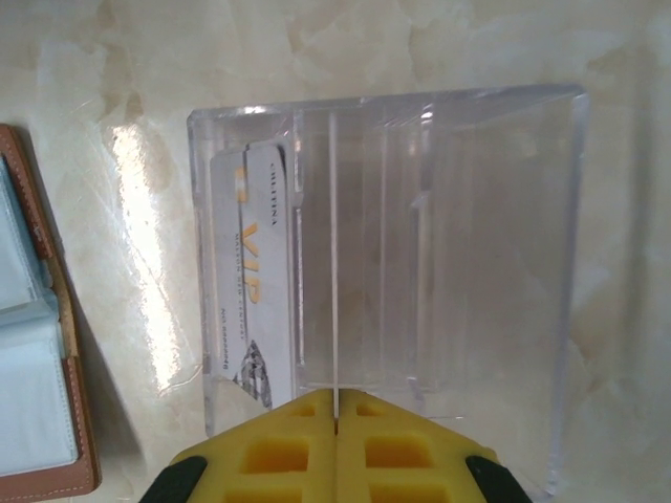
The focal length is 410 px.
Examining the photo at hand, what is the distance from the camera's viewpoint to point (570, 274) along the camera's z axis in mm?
156

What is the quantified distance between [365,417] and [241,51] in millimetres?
141

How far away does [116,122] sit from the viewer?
166mm

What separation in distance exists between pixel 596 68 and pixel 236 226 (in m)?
0.14

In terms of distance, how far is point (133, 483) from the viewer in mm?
191

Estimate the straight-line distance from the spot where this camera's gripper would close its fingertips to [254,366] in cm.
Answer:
5.1

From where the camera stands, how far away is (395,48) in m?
0.15

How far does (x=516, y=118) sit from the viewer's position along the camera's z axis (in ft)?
0.49

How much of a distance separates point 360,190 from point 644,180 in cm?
10.3

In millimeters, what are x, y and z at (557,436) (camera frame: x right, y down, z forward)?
(90, 73, 166)

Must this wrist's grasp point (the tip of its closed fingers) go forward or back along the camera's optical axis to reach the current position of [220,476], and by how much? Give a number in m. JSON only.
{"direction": "back", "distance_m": 0.035}

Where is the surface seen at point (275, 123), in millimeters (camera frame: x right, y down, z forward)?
(-23, -51, 159)

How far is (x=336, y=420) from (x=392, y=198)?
0.10 meters

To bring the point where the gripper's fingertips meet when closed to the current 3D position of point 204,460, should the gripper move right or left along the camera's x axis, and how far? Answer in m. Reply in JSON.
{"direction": "left", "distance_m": 0.021}

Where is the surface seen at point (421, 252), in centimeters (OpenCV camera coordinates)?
(3.4, -0.2, 16.1)

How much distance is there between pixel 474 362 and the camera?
16.5 cm

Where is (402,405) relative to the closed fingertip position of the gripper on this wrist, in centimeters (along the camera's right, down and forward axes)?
(2.7, 2.7, 7.8)

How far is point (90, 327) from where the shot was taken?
181 millimetres

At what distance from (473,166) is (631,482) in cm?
14.3

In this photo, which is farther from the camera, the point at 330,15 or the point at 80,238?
the point at 80,238

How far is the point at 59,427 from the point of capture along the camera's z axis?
0.17m

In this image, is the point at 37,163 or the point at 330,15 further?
the point at 37,163

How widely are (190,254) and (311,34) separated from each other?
99 millimetres

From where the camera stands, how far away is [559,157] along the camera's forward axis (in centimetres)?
15.0
